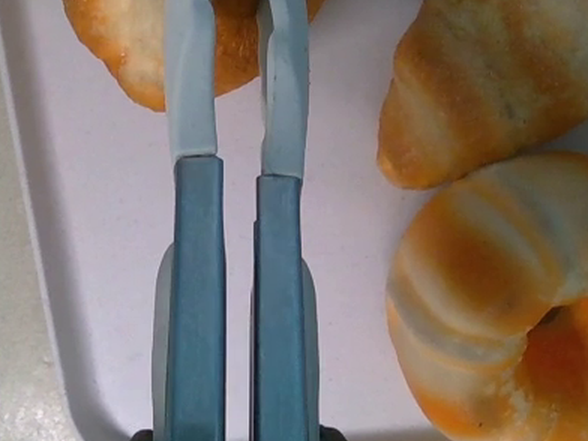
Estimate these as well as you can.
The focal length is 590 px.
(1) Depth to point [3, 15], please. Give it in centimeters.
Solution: 21.3 centimeters
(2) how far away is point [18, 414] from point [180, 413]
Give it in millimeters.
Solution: 185 millimeters
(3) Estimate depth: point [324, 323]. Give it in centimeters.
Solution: 20.7 centimeters
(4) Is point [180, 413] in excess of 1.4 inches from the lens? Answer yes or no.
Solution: yes
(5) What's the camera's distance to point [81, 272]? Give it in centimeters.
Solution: 21.4 centimeters
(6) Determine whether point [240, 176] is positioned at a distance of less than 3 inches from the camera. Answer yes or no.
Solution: no
